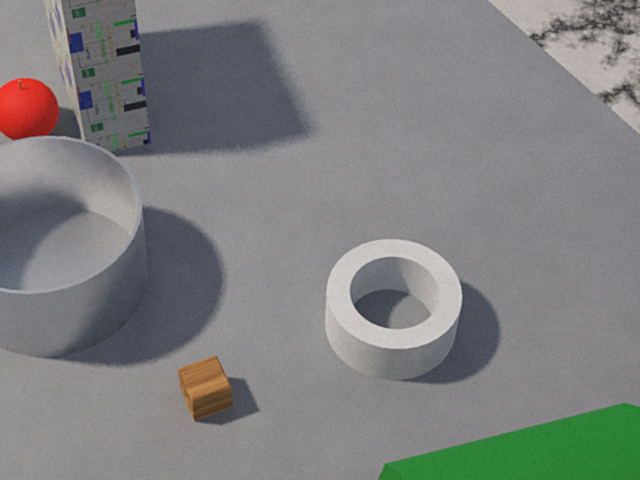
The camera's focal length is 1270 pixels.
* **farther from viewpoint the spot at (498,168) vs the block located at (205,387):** the spot at (498,168)
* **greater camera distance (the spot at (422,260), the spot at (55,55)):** the spot at (55,55)
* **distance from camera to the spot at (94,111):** 118 cm
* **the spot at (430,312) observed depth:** 112 cm
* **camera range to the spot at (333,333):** 108 cm
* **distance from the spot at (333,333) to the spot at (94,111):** 31 cm
